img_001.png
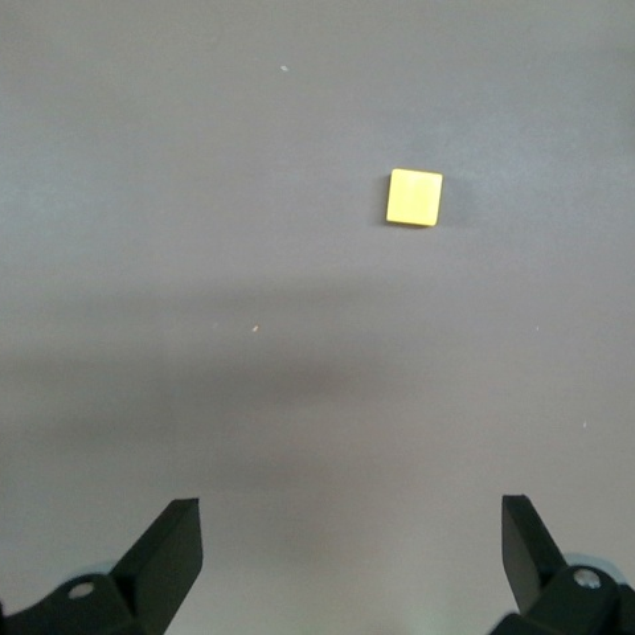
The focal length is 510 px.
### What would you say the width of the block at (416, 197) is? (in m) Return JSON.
{"result_m": 0.055}

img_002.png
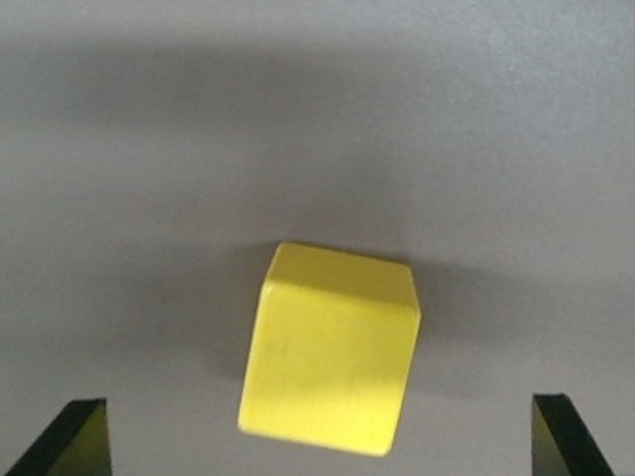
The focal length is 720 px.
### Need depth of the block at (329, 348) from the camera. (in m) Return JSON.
{"result_m": 0.222}

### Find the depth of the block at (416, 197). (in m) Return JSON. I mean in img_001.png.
{"result_m": 0.519}

